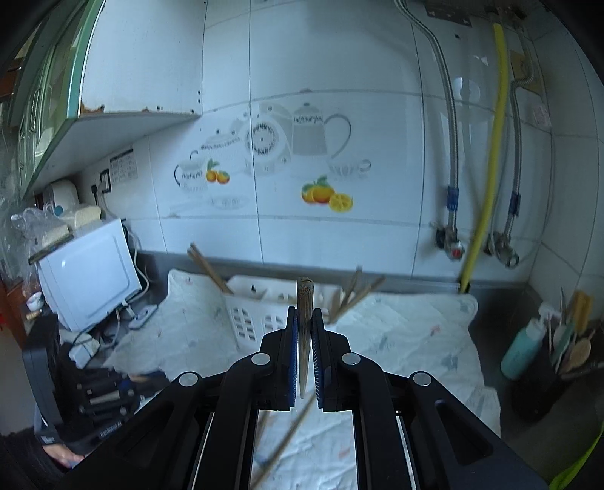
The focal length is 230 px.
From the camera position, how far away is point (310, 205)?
449mm

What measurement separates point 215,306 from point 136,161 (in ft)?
1.617

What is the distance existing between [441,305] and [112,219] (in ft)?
2.957

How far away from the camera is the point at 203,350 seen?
1.384 ft

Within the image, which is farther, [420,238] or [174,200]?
[174,200]

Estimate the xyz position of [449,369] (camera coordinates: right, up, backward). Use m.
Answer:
(0.278, -0.213, -0.332)

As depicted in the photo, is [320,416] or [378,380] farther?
[320,416]

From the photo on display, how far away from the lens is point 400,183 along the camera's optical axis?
383 mm

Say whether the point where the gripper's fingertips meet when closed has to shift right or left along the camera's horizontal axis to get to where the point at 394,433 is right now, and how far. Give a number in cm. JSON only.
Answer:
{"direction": "right", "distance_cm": 2.2}

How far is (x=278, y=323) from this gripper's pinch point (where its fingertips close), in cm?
23.9

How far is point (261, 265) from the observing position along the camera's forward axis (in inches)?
20.87

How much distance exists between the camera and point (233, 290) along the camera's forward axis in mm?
411

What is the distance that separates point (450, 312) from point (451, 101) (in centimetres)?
40.9

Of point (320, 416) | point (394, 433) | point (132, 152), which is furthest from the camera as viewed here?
point (132, 152)

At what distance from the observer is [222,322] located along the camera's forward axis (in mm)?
507

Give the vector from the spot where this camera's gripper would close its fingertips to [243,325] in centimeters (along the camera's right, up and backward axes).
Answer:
(-10.2, -8.5, -25.7)

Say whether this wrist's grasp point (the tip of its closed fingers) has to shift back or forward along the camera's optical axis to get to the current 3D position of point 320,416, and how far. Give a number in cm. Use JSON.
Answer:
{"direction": "forward", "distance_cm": 16.4}

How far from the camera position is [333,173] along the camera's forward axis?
411 mm

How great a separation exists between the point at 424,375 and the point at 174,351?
0.495 metres

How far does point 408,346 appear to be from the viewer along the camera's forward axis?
40.7cm

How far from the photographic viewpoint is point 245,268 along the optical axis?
0.532m

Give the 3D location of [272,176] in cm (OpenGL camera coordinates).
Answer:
(-5.7, 16.1, -44.5)

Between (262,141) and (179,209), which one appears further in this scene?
(179,209)

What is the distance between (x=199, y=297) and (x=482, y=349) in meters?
0.707

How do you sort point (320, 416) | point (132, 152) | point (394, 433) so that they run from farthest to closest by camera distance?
1. point (132, 152)
2. point (320, 416)
3. point (394, 433)

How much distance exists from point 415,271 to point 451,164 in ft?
0.760

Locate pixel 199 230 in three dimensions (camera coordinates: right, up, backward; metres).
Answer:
(-0.261, 0.065, -0.553)
